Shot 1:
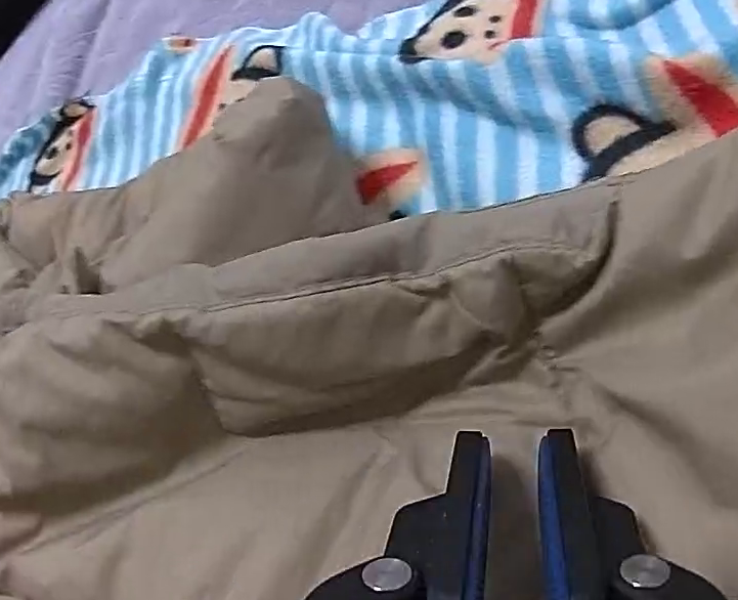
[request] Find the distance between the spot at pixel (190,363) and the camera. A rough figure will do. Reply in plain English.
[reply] From the look of it, the spot at pixel (190,363) is 15 cm from the camera.
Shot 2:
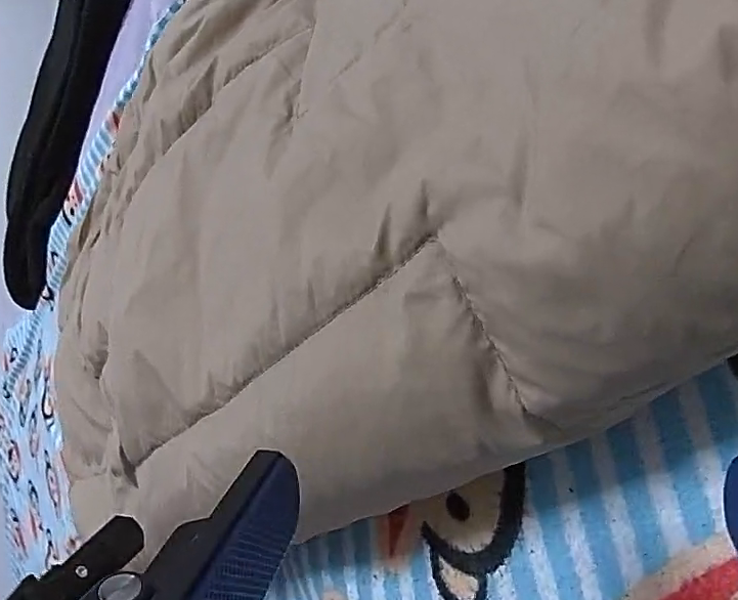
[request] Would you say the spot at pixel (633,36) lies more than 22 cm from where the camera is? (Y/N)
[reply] N
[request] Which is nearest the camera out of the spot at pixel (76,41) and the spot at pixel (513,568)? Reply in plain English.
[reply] Of the two, the spot at pixel (76,41) and the spot at pixel (513,568), the one nearest the camera is the spot at pixel (513,568).
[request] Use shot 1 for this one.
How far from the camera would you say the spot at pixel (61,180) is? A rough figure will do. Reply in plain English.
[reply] Looking through the camera, the spot at pixel (61,180) is about 37 cm away.
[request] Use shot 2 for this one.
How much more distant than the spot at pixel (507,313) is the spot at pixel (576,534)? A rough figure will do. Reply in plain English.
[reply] Subtracting the depth of the spot at pixel (507,313) from that of the spot at pixel (576,534) gives 4 cm.
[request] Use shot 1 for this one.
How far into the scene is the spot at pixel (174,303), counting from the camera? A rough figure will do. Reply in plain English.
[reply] The spot at pixel (174,303) sits 15 cm from the camera.
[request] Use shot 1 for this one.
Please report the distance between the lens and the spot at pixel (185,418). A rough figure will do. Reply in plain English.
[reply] The z-distance from the camera to the spot at pixel (185,418) is 16 cm.
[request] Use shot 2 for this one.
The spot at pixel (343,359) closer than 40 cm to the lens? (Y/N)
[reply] Y
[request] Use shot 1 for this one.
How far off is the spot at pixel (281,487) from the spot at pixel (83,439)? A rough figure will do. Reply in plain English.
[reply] The straight-line distance between the spot at pixel (83,439) and the spot at pixel (281,487) is 6 cm.
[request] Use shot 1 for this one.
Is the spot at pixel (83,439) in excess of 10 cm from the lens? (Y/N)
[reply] Y
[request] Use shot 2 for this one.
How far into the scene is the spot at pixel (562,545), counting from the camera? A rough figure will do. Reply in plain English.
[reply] Relative to the camera, the spot at pixel (562,545) sits at a depth of 18 cm.
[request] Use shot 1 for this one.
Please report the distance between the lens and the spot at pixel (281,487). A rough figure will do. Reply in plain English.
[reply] Looking through the camera, the spot at pixel (281,487) is about 15 cm away.
